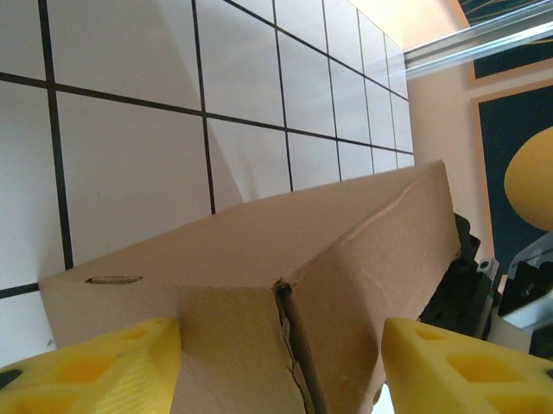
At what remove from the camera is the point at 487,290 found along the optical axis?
0.195m

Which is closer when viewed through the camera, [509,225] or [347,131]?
[347,131]

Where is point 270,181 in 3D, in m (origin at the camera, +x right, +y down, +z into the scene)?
(-0.004, -0.024, 0.305)

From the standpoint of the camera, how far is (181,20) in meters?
0.240

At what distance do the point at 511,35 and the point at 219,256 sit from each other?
66.5 centimetres

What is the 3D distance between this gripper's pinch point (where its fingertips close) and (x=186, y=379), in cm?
3.1

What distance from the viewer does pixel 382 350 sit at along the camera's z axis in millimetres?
94

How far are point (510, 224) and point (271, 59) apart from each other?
517 mm

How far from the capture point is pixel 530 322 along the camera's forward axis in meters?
0.150

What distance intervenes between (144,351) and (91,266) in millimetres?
111

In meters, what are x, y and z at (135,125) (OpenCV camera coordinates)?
(-0.086, -0.051, 0.208)

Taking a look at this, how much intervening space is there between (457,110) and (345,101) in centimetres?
31.5

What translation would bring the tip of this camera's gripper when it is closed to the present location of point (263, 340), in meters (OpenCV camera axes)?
(-0.004, -0.005, -0.018)

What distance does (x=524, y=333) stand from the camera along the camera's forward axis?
6.09 inches

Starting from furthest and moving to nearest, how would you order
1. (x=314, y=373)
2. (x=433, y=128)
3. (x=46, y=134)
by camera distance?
(x=433, y=128)
(x=46, y=134)
(x=314, y=373)

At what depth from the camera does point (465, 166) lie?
24.42 inches

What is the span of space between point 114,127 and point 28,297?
0.100 metres

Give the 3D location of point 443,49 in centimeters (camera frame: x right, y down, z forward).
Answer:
(30.3, -28.6, 60.8)

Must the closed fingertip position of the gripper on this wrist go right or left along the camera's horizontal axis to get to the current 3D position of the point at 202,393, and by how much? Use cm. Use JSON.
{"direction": "left", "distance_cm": 2.2}

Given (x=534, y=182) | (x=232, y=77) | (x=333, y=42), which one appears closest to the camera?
(x=232, y=77)

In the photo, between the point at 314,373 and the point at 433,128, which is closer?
the point at 314,373

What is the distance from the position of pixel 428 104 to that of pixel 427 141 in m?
0.069

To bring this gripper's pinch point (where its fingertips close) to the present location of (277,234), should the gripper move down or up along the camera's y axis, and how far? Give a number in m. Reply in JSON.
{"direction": "up", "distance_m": 0.025}

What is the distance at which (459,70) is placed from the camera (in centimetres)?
61.6

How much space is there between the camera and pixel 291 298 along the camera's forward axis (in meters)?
0.073

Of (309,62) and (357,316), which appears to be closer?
(357,316)

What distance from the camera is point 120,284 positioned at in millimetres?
111
